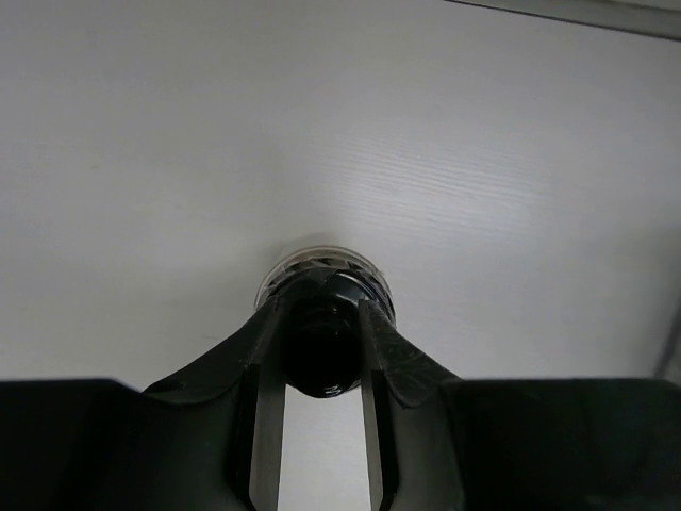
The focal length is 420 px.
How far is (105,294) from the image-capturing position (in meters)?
0.300

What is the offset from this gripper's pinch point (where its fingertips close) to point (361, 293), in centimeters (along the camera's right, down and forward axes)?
(1.3, -0.4, 1.5)

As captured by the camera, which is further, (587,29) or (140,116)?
(587,29)

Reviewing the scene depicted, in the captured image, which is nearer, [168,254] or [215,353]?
[215,353]

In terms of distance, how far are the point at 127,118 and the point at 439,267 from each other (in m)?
0.253

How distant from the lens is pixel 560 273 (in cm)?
32.7

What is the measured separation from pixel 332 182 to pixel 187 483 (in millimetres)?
268

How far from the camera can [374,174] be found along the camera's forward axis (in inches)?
12.27

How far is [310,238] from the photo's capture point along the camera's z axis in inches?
12.23

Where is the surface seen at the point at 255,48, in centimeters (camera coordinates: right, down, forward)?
(-6.4, -15.5, 30.0)

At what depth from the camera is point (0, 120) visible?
11.35 inches

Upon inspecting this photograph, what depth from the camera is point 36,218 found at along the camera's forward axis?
294 millimetres

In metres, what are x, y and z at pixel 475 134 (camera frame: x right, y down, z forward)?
(0.100, -0.097, 0.316)

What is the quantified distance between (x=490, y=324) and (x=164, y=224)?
0.257 metres

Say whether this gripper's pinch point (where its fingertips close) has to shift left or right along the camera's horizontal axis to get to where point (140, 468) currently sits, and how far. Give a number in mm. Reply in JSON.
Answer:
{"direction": "left", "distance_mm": 16}

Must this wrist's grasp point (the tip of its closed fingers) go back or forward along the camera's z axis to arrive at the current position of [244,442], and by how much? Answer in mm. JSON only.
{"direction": "back", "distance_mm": 73}

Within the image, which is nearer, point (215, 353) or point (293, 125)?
point (215, 353)

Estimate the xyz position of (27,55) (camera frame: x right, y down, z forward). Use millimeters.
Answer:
(-220, -143, 287)

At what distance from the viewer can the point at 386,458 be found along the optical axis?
7.6 centimetres

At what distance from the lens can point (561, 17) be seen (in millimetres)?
321

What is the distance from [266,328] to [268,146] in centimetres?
22.2

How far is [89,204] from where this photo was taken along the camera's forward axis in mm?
296

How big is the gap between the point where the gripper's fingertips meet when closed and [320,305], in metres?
0.003

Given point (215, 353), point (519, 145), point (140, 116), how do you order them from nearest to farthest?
point (215, 353) < point (140, 116) < point (519, 145)

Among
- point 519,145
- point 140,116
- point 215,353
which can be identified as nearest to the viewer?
point 215,353

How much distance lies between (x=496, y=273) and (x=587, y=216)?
87 millimetres

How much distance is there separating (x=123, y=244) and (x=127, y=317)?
54 mm
